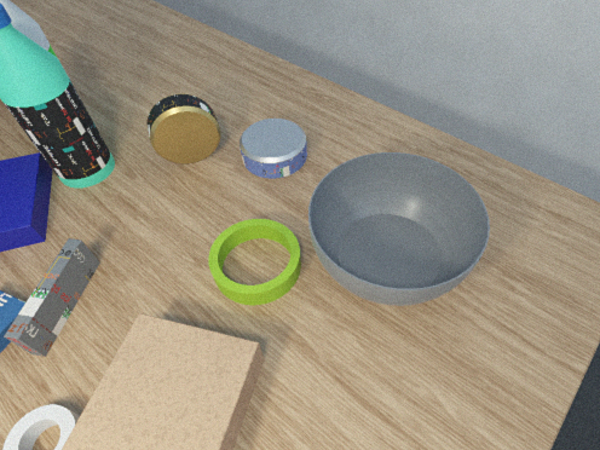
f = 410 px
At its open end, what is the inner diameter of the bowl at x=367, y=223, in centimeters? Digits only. 16.7
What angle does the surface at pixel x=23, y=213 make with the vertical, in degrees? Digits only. 90
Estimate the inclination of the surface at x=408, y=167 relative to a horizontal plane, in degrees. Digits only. 84
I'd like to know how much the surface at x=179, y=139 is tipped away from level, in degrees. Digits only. 90
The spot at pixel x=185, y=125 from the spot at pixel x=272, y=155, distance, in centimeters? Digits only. 11.0
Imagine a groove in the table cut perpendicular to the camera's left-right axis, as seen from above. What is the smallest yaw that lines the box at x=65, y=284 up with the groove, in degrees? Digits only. 15
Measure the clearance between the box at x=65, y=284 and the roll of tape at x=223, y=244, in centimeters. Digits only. 12.7
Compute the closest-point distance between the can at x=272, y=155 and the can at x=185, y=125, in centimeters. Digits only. 2.5
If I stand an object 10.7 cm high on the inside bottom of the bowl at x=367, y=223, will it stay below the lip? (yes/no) no
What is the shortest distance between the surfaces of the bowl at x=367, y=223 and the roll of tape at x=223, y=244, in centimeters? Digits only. 2.0
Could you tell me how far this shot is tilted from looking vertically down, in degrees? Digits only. 39
